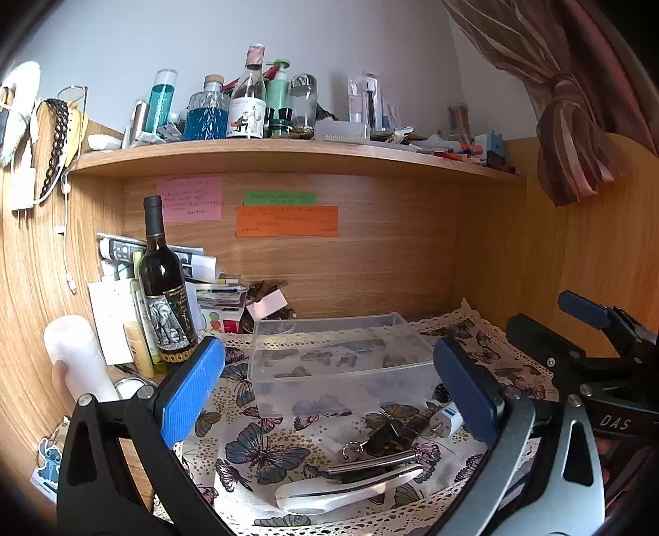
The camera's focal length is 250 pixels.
So how much further back is the dark wine bottle @ (165, 289) than the butterfly cloth @ (264, 450), then in inches? No need to be exact. Use a full sentence.

In this image, the dark wine bottle @ (165, 289) is behind the butterfly cloth @ (264, 450) by roughly 2 inches.

depth from camera for the crowded shelf @ (288, 153)
In inches, please. No need to be exact. Use a full sentence.

The crowded shelf @ (288, 153) appears at a camera distance of 11 inches.

depth from camera for the dark key fob @ (387, 437)
In inches, please. No need to be exact. Use a full sentence.

In this image, the depth of the dark key fob @ (387, 437) is roughly 10 inches.

How far does the camera sit from the white plug adapter @ (447, 419) in inches? No need to be exact. Use a full sentence.

Looking through the camera, the white plug adapter @ (447, 419) is about 10 inches away.

Guess how far the metal bar @ (375, 462) is from the lens. In inches, please. No need to be exact. Use a full sentence.

The estimated depth of the metal bar @ (375, 462) from the camera is 8 inches.

depth of the surface at (426, 189)
In inches, please. No need to be exact. Use a full sentence.

Relative to the camera, the surface at (426, 189) sits at a depth of 21 inches.

The surface at (472, 125) and the surface at (233, 92): which of them is farther from the lens? Use a full sentence.

Of the surface at (472, 125) and the surface at (233, 92), the one farther from the camera is the surface at (472, 125).

Give me the range from the camera to the surface at (397, 413). In inches, please. No need to be exact. Use a full sentence.

Along the camera's viewing axis, the surface at (397, 413) is 12 inches out.

